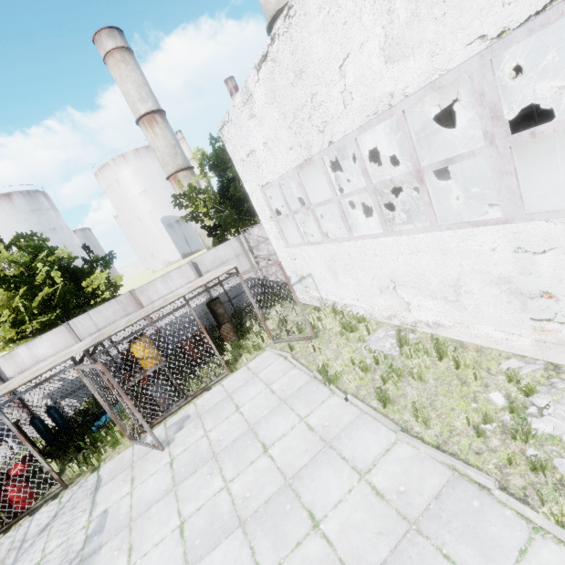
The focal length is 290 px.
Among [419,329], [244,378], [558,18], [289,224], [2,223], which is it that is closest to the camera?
[558,18]

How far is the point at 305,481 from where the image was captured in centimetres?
524

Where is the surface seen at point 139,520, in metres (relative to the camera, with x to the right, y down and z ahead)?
(-2.97, 4.95, 6.10)

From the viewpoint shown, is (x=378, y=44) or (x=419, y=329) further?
(x=419, y=329)

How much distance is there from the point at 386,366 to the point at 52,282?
1587 cm

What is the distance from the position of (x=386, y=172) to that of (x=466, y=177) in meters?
5.88

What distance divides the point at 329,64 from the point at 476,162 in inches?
255

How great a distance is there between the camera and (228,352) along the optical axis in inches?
431

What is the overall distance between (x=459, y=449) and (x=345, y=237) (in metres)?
5.55

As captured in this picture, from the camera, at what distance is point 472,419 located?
15.8 feet

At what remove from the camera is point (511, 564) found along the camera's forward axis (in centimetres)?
324

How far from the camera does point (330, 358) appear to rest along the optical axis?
8.20m

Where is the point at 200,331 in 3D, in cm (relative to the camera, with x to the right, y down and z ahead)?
(-352, 212, 1256)

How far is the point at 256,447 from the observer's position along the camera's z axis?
6.51m

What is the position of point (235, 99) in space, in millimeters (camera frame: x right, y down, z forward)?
(-1491, -5853, 9348)

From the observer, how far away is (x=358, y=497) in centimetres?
460

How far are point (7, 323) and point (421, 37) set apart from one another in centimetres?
1681

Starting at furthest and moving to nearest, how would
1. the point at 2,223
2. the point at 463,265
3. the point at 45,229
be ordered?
the point at 45,229
the point at 2,223
the point at 463,265

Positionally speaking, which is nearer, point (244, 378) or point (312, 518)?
point (312, 518)

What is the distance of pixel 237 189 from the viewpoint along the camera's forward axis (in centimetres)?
1702

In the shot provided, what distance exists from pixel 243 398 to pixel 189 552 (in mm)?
3704

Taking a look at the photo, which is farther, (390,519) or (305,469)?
(305,469)

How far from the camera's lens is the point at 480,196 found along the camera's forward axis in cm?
967
